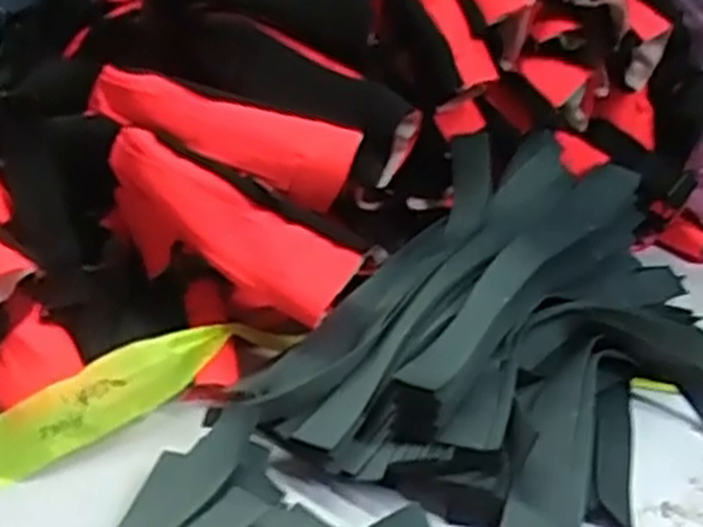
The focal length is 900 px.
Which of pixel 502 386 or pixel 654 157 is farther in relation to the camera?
pixel 654 157

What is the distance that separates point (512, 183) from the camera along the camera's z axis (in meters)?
0.891

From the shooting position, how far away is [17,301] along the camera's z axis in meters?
0.725

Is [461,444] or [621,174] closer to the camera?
[461,444]

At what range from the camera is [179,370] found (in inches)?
27.99

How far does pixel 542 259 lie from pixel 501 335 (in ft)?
0.303

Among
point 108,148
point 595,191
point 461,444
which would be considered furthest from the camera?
point 595,191

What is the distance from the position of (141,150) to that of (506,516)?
39.6 centimetres

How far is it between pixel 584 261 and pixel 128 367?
0.419 m

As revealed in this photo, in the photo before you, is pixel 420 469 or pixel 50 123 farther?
pixel 50 123

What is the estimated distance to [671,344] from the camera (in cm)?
80.5

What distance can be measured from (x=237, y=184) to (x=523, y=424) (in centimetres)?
30.0

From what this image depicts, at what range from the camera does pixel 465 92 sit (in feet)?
2.775

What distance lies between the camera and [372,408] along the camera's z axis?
648 millimetres

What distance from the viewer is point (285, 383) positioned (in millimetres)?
683

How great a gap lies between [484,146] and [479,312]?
25.4 centimetres

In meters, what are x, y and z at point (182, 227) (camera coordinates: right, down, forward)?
(-0.137, -0.029, 0.724)

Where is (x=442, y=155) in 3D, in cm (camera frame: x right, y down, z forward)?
(9.1, -10.8, 89.1)

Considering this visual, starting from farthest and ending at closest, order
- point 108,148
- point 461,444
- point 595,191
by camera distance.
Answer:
1. point 595,191
2. point 108,148
3. point 461,444

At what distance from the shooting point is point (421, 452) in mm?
626

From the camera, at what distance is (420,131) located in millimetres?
837

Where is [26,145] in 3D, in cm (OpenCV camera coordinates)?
(-27.3, -9.9, 75.3)

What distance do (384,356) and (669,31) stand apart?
52.0cm
